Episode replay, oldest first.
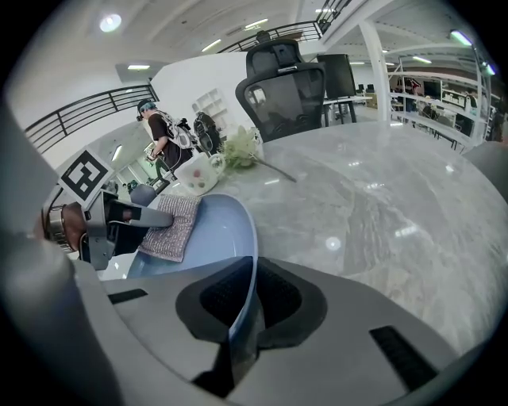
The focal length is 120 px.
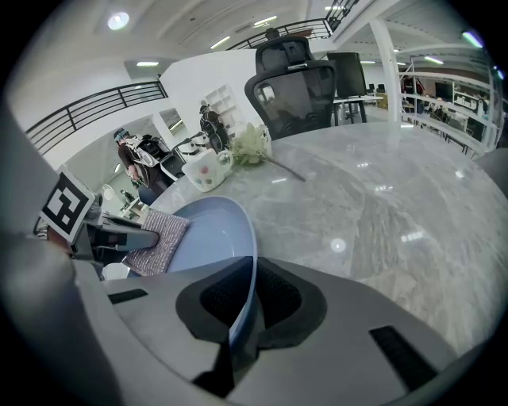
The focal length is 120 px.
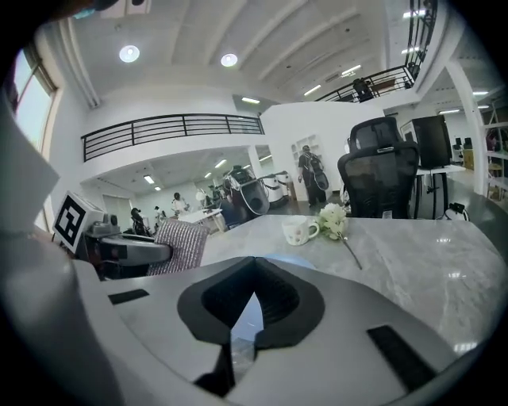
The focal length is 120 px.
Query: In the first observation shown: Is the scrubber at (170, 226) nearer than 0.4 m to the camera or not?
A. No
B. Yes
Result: B. Yes
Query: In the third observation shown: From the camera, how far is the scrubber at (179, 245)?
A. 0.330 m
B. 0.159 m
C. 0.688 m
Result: B. 0.159 m
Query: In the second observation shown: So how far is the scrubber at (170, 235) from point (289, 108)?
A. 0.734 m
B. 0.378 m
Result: A. 0.734 m
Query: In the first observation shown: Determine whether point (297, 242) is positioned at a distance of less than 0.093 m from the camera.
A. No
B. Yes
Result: A. No
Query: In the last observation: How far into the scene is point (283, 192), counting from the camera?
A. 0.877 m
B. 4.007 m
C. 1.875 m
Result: B. 4.007 m
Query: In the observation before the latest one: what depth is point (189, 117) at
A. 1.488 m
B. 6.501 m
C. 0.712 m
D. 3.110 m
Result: D. 3.110 m
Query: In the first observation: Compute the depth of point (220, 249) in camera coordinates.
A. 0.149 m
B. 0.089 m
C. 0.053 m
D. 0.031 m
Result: A. 0.149 m
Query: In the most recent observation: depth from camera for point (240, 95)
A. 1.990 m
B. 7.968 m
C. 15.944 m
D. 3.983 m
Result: D. 3.983 m
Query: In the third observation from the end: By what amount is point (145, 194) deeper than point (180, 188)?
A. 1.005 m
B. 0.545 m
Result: A. 1.005 m
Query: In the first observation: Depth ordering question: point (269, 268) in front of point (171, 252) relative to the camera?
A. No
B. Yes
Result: B. Yes
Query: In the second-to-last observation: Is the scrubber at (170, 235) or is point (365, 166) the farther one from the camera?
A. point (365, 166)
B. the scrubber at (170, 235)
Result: B. the scrubber at (170, 235)
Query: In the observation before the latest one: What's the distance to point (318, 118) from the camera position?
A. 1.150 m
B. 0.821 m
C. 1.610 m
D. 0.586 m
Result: D. 0.586 m
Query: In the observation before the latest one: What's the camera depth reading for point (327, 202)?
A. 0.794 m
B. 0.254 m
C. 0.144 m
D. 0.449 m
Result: C. 0.144 m
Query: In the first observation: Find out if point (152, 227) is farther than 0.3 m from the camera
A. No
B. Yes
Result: A. No
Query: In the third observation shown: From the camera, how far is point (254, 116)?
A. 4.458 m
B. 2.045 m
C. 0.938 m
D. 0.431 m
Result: A. 4.458 m
